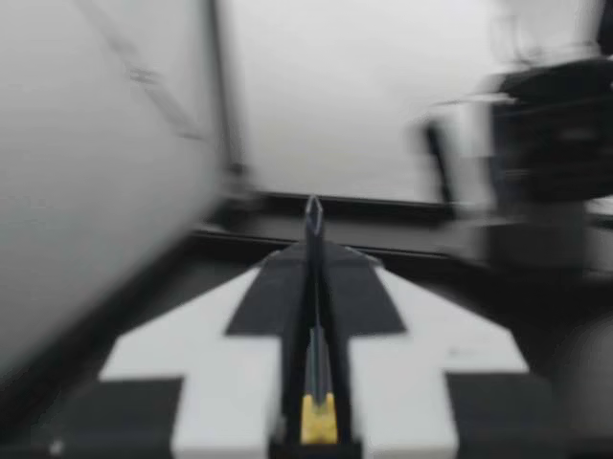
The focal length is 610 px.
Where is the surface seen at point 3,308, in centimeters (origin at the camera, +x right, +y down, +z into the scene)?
(-26.6, 6.8, 50.4)

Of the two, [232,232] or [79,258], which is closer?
[79,258]

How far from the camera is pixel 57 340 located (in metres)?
0.552

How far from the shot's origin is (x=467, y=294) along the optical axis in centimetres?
60.6

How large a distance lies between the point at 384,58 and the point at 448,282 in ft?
1.149

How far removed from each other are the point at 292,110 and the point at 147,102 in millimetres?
230

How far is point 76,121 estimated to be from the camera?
58.0cm

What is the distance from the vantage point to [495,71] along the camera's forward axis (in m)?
0.828

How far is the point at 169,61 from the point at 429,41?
34.1cm

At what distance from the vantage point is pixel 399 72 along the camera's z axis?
83.6 cm

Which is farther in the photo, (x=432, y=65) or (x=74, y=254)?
(x=432, y=65)

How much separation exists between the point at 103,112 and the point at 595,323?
20.16 inches

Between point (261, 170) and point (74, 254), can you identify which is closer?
point (74, 254)

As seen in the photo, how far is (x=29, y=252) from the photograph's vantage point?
20.85 inches

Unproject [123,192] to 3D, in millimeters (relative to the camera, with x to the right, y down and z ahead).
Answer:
(-217, -36, 657)

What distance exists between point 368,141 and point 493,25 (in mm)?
227

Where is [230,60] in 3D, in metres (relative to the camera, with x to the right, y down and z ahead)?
(-0.130, -0.227, 0.834)

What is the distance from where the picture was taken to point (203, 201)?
840 mm

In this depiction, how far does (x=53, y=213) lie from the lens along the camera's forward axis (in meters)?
0.556

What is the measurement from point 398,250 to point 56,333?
357 millimetres

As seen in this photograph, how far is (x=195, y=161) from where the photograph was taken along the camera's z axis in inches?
32.01
